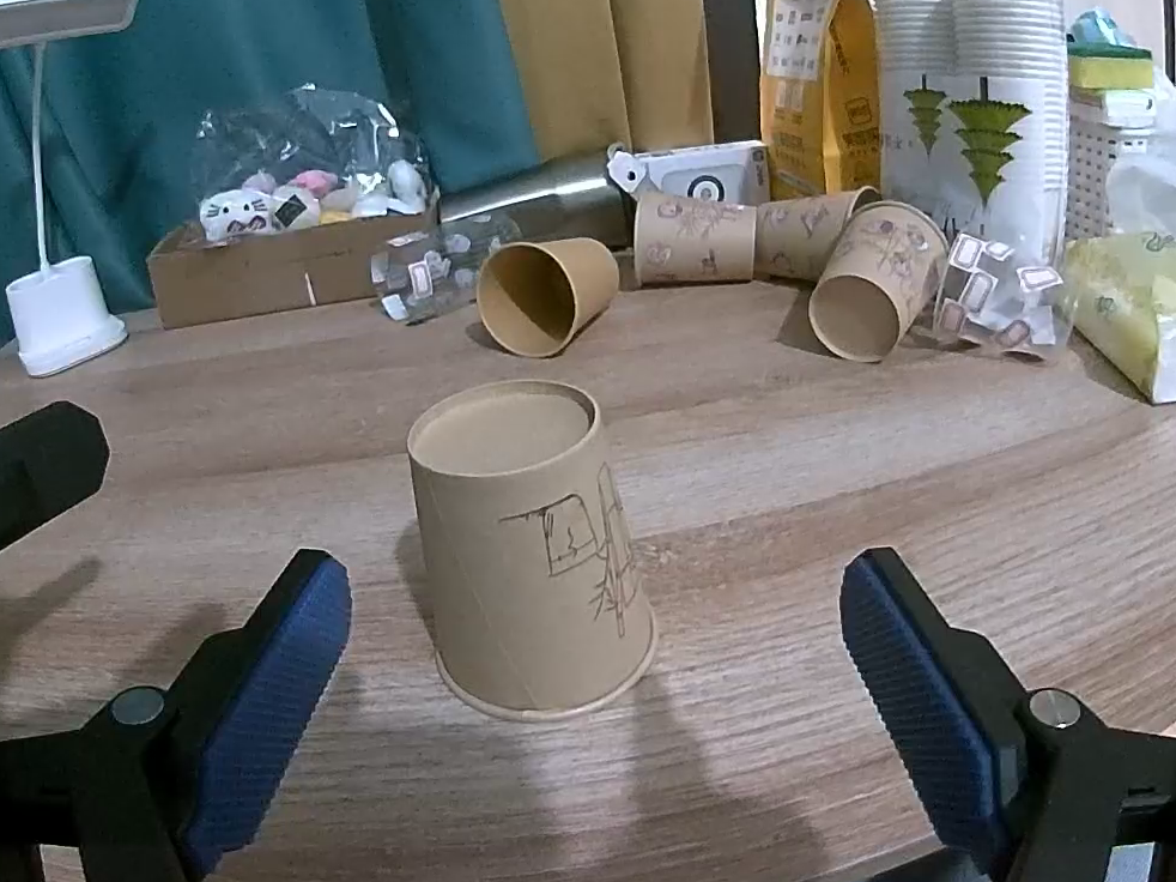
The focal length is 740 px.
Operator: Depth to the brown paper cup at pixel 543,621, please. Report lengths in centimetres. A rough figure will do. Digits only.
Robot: 19
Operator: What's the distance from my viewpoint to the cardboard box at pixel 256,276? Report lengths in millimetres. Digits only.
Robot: 568
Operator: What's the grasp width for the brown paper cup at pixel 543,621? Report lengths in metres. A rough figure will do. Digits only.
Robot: 0.06
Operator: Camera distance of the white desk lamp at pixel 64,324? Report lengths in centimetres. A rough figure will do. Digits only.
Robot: 52
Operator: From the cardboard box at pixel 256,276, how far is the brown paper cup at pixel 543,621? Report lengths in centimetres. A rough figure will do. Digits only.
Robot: 48
